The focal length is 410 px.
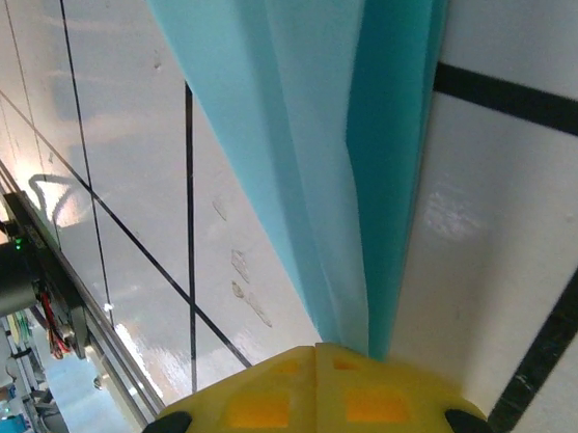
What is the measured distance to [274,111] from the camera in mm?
87

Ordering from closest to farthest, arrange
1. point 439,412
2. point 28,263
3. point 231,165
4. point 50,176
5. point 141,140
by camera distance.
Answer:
point 439,412
point 231,165
point 141,140
point 50,176
point 28,263

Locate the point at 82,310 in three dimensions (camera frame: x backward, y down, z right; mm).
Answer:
(-321, 73, -160)

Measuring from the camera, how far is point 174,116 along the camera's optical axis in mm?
122

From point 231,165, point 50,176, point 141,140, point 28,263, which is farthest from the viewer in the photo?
point 28,263

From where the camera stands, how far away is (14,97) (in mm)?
294

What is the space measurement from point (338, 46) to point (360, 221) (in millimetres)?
32

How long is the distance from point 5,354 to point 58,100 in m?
1.197

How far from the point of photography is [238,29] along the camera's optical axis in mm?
89

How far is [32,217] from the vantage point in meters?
0.386

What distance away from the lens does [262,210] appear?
100mm

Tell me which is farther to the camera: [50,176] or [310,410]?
[50,176]

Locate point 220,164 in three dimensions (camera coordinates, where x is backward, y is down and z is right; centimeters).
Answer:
(-11.1, -1.4, -1.8)

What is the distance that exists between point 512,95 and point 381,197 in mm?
27

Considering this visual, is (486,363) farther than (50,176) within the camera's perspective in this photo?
No

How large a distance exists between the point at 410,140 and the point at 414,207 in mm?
11

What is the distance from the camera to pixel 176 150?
0.127 m

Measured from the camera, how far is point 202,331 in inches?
6.03

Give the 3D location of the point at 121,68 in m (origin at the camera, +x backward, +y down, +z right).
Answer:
(-0.141, -0.051, -0.057)

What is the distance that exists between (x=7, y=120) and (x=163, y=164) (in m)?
0.282

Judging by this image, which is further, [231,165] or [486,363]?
[231,165]

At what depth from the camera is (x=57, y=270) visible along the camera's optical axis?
1.110ft

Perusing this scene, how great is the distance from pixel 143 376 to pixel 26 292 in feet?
0.612
